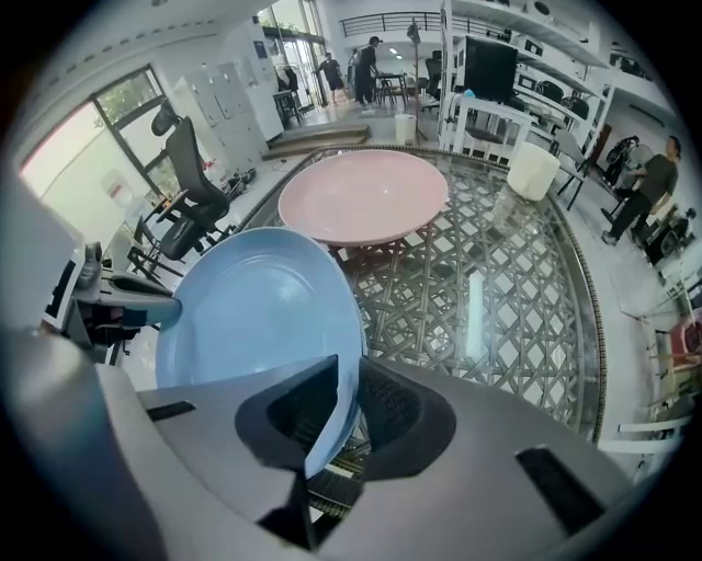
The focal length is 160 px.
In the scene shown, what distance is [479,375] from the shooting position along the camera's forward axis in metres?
0.122

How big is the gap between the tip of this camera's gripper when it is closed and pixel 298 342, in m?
0.043

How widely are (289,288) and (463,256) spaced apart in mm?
208

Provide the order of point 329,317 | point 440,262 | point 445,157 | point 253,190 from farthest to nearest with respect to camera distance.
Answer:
1. point 253,190
2. point 445,157
3. point 440,262
4. point 329,317

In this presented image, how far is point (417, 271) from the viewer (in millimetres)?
190

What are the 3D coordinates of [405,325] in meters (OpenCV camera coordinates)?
(0.055, 0.051, 0.161)

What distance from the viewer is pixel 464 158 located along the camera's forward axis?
0.297 meters

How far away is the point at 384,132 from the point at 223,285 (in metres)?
2.956

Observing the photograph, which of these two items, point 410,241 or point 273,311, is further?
point 410,241

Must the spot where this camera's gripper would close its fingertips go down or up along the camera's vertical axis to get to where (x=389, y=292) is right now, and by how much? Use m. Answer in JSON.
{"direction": "up", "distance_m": 0.036}

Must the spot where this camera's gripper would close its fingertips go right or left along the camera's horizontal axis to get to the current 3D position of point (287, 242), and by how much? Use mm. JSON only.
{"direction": "left", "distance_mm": 50}

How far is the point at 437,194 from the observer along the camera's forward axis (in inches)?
7.73

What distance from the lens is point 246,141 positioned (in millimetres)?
1918

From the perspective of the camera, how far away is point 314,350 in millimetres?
123

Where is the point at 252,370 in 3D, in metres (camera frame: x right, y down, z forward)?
(-0.091, 0.087, 0.127)

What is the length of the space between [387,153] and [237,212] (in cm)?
195.4

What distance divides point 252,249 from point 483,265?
0.883 ft

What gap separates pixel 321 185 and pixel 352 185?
57 mm

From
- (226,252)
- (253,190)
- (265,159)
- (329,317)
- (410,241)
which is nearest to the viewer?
(329,317)

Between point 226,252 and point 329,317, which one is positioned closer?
point 329,317

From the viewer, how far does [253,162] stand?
2191 millimetres

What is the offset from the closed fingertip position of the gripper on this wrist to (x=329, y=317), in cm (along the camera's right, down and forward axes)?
(-1.0, -2.2, 1.7)

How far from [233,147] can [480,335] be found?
3202 millimetres

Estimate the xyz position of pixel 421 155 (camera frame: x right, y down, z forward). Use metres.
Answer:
(0.168, -0.290, 0.324)

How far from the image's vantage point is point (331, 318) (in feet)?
0.402

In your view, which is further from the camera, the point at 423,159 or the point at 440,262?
the point at 423,159

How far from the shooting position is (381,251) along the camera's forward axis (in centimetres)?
21.2
